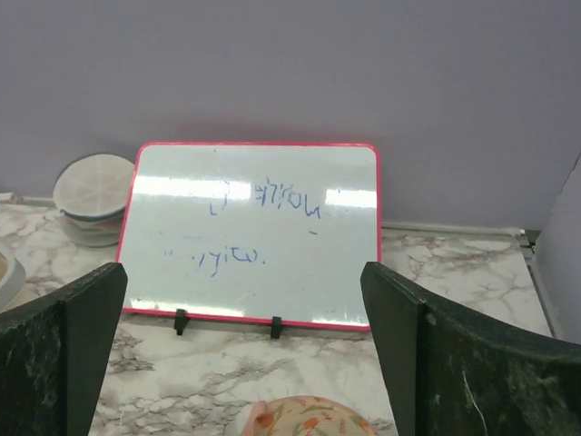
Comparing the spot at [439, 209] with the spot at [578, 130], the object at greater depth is the spot at [439, 209].
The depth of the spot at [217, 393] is 529 millimetres.
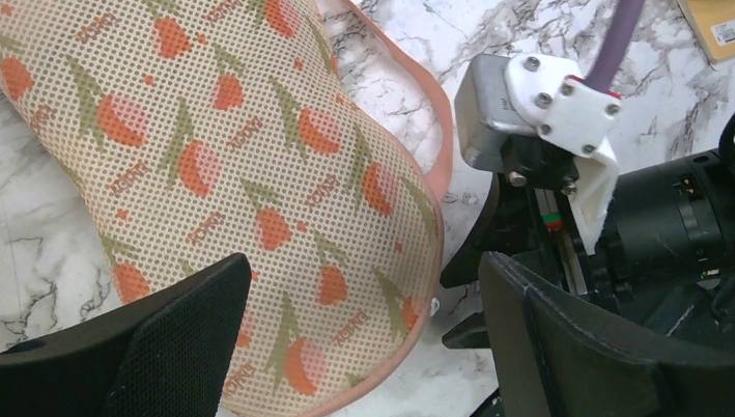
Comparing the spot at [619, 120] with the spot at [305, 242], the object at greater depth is the spot at [619, 120].
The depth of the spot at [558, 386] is 85 millimetres.
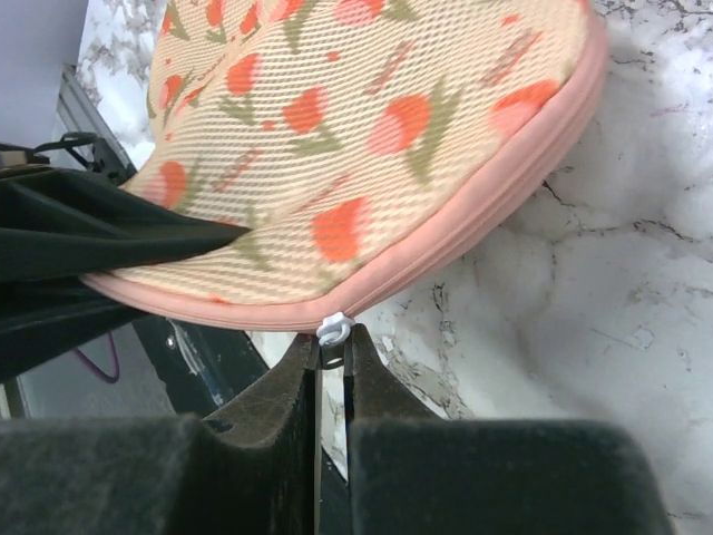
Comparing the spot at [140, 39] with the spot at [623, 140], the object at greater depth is the spot at [140, 39].
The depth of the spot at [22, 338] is 135 millimetres.
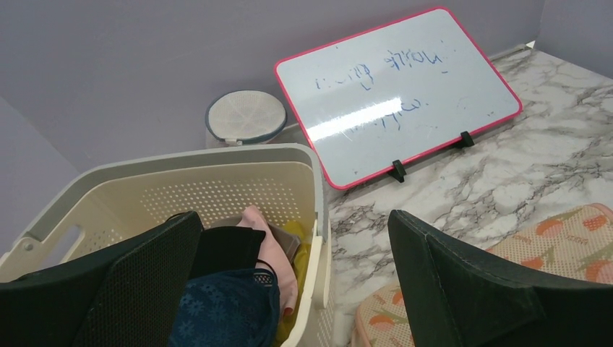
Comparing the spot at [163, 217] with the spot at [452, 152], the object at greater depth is the spot at [452, 152].
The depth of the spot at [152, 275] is 101 millimetres.
